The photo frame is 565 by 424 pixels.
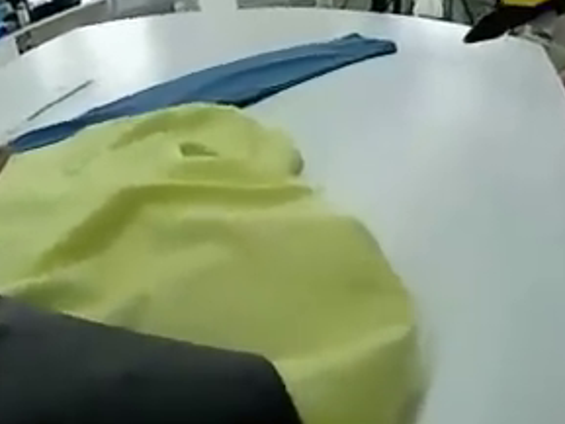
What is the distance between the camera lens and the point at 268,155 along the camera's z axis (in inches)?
8.72

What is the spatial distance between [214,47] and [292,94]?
234 millimetres

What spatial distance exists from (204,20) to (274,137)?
60.6 centimetres

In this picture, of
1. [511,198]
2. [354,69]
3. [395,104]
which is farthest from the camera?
[354,69]

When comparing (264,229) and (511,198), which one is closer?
(264,229)

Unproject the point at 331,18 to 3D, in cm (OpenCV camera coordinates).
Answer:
(8.3, -33.5, 65.0)

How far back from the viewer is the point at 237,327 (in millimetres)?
136

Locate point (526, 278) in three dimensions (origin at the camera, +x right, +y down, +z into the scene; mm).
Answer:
(118, 28, 172)

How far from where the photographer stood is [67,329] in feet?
0.40

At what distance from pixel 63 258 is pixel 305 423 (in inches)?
5.85

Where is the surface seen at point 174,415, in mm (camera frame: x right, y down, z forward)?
(-30, 56, 102)

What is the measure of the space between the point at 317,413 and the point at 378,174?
0.544 ft

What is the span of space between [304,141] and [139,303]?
0.558ft

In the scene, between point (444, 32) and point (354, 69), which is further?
point (444, 32)

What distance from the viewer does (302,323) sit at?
132mm

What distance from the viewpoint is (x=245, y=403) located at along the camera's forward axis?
0.349ft

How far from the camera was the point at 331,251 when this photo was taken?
0.14 m

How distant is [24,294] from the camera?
166mm

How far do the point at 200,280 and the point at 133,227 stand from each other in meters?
0.06

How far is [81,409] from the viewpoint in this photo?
0.10m

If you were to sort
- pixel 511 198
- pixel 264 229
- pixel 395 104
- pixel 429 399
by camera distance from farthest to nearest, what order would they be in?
pixel 395 104 > pixel 511 198 > pixel 264 229 > pixel 429 399

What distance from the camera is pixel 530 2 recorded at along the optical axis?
0.704 feet

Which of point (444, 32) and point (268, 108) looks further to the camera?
point (444, 32)
